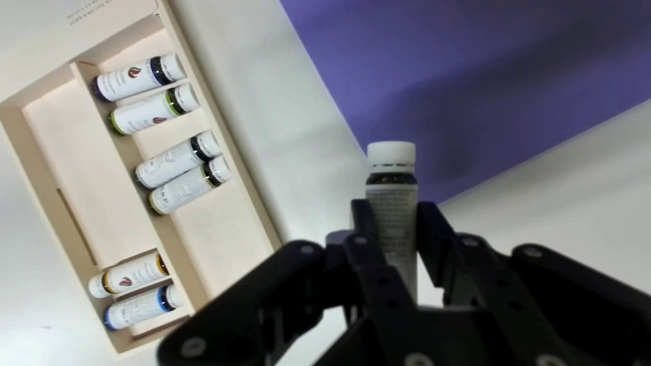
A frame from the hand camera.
Prompt: Roughly how long would you say the small white-labelled bottle at pixel [154, 303] is?
Response: 7.6 centimetres

Prompt: How wide do my fingers need to spread to hold the small white-labelled bottle at pixel [154, 303]?
Response: 2.3 centimetres

Prompt: So how far away from us is the small white-labelled bottle at pixel [154, 303] in this picture?
Response: 32.8 centimetres

